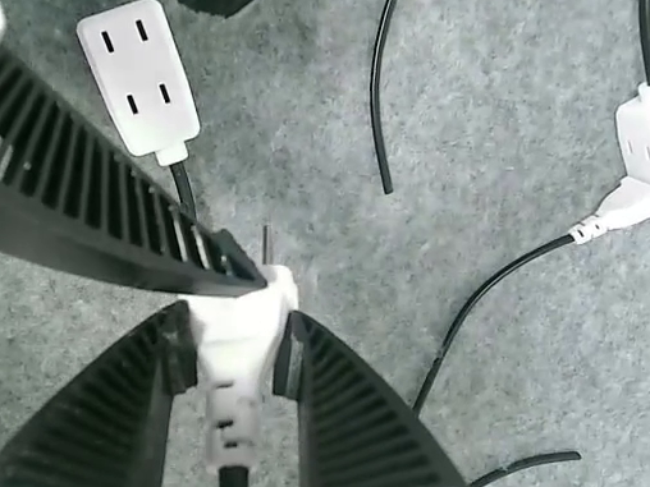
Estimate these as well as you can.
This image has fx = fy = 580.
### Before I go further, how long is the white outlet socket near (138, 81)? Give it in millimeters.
56 mm

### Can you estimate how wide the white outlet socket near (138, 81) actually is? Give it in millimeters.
30 mm

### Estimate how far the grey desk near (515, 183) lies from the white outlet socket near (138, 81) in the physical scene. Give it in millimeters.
171 mm

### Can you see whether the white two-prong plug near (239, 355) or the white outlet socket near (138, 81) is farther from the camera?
the white outlet socket

